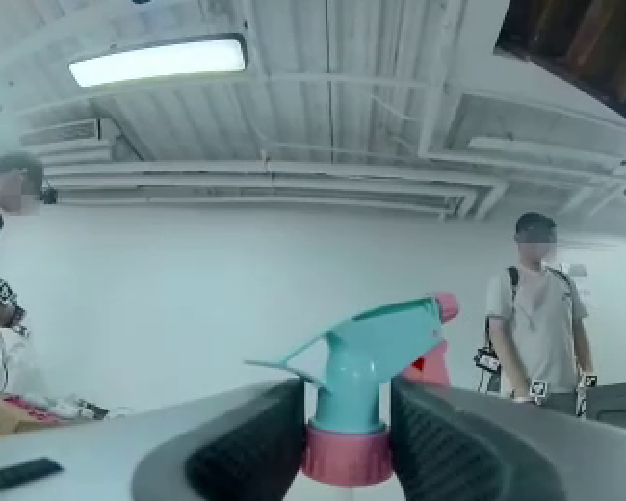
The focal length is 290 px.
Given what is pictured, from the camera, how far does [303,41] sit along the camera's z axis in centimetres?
148.0

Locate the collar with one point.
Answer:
[355,455]

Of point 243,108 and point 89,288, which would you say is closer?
point 243,108

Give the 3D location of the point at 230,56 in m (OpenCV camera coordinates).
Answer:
(-0.435, -0.961, 1.284)

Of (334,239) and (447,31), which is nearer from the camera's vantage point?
(447,31)

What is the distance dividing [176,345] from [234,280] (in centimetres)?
64.6

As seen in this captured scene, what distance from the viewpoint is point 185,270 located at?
2.285m

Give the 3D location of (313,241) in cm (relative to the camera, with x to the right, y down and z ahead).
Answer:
(-0.2, -6.8, 227.4)

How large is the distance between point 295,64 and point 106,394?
269.0 centimetres

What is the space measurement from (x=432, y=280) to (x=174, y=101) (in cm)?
235.4

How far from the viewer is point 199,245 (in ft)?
7.787

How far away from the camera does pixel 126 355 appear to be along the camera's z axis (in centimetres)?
202.3

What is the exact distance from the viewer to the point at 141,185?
2601 millimetres

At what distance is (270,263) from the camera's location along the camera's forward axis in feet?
7.320

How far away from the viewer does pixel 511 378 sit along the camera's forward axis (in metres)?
0.994

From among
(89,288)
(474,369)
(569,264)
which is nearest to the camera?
(474,369)

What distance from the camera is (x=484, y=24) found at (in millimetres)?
1003

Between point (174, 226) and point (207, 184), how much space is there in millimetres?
563
